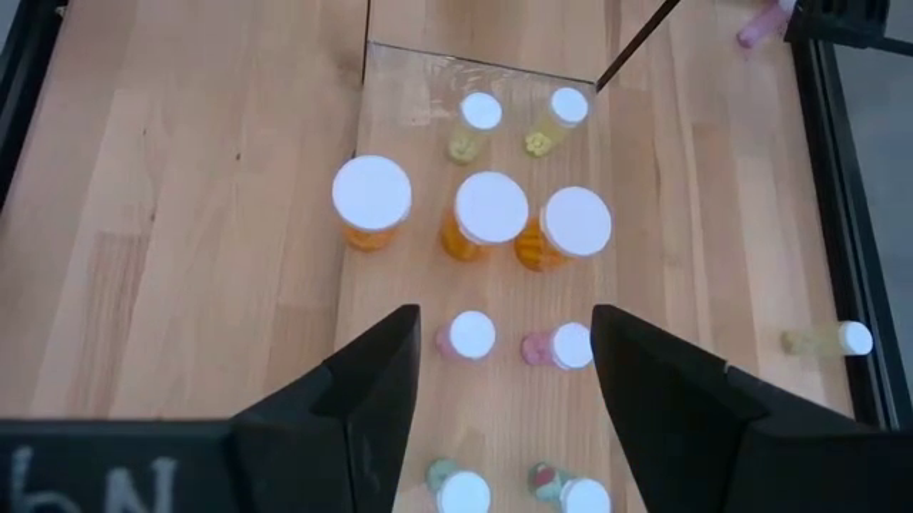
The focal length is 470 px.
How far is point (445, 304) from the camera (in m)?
0.327
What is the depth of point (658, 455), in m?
0.079
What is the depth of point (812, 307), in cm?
45.0
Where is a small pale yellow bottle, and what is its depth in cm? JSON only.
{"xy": [565, 113], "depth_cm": 31.6}
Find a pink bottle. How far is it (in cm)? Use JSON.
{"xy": [557, 348], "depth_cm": 27.1}
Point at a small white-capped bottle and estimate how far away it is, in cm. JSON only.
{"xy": [464, 339], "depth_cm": 26.1}
